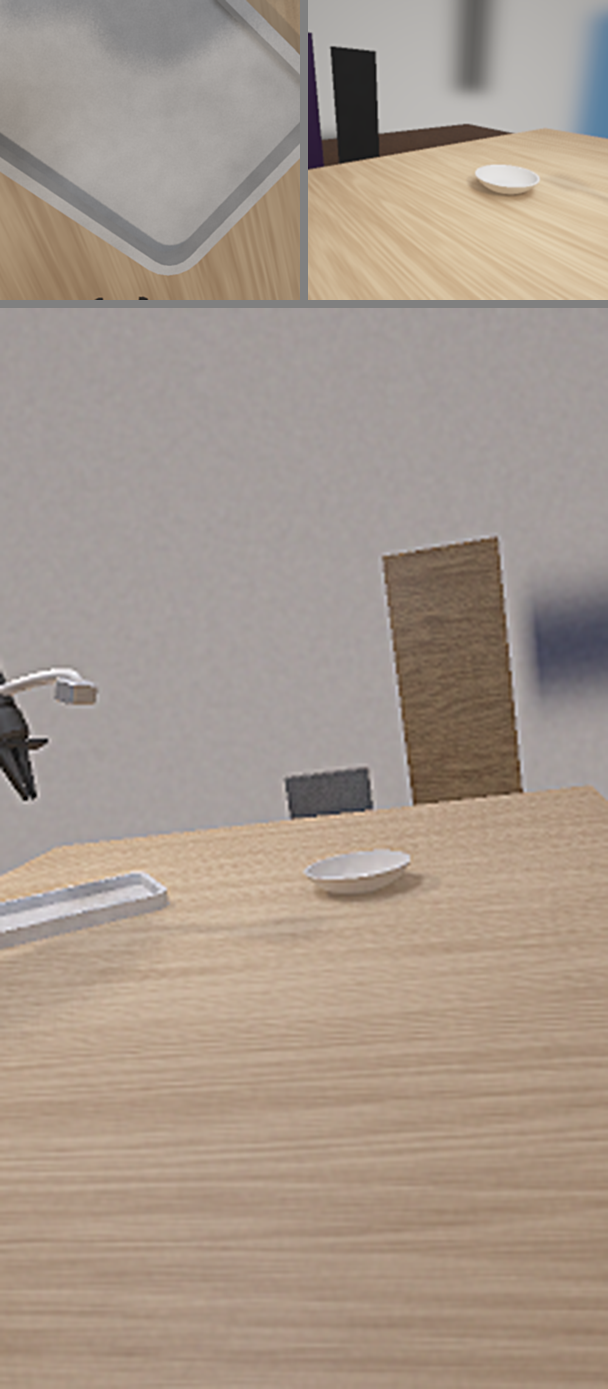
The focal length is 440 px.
From the camera, how far is the tray at (112, 107)? Reply in plain English. Answer: It's about 9.4 in away.
distance from camera to pixel (260, 110)? Reply in plain English. Answer: Around 10.1 in.
I'm trying to figure out how much farther back pixel (168, 184) is than pixel (20, 57). Any idea? Reply in plain English. Answer: 1.6 in more distance.
What is the distance between the camera and pixel (34, 191)? Reply in plain English. Answer: Around 9.2 in.
Looking at this photo, what's the depth of pixel (58, 118)? Reply in plain English. Answer: Around 9.3 in.
